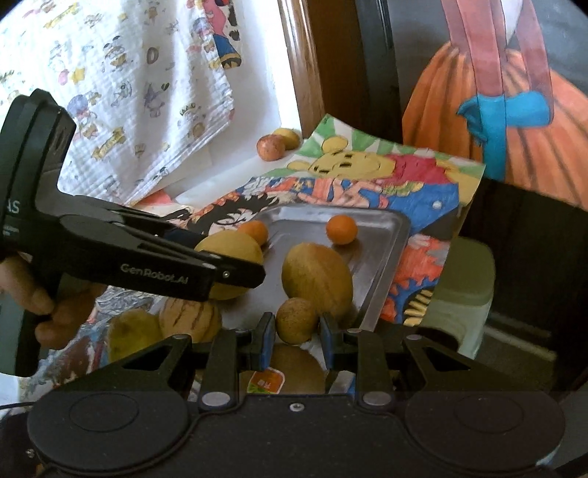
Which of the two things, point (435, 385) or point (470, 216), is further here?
point (470, 216)

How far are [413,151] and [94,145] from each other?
0.596m

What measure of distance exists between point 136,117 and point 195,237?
339 millimetres

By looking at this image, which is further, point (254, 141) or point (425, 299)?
point (254, 141)

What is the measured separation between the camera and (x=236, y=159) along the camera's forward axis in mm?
606

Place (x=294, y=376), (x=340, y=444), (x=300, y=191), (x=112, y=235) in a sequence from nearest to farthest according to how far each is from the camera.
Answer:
(x=340, y=444), (x=112, y=235), (x=294, y=376), (x=300, y=191)

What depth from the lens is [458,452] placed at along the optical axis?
34 millimetres

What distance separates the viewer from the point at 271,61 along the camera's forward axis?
0.558 m

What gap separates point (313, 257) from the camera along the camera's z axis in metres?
0.203

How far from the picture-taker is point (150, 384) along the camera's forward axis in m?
0.056

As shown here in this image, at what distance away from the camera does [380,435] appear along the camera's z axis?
1.72 inches

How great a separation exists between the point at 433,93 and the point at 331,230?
21.99 inches

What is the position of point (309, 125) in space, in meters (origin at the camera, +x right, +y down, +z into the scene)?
(0.030, -0.310, 0.614)

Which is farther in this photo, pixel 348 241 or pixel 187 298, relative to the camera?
pixel 348 241

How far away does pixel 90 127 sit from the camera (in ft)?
1.061

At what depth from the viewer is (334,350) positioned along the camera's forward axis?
0.096m

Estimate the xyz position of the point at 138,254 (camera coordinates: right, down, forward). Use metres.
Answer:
(-0.070, 0.000, 0.108)

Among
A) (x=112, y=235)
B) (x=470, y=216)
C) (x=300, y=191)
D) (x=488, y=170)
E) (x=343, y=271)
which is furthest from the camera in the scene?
(x=470, y=216)

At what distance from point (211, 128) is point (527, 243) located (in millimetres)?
860

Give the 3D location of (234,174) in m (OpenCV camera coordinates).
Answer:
(-0.134, -0.171, 0.565)

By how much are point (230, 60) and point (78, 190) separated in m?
0.420

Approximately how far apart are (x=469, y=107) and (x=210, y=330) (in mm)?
711

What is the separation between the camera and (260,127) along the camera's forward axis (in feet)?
2.049
